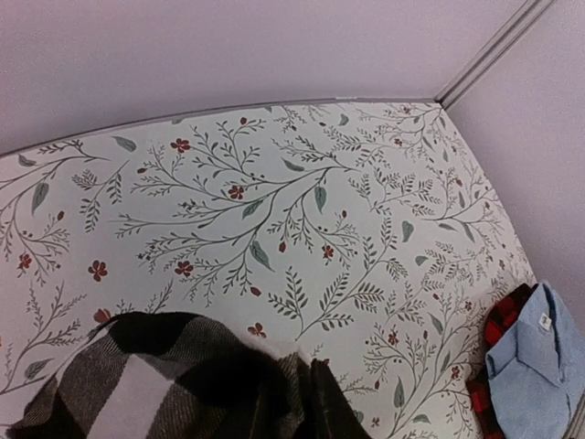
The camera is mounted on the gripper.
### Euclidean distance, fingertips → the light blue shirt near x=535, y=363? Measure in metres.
About 0.362 metres.

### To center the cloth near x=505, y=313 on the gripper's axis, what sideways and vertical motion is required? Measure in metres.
Right 0.286 metres, down 0.174 metres.

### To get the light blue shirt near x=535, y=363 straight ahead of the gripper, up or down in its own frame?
Down.

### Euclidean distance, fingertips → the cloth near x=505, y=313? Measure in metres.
About 0.381 metres.

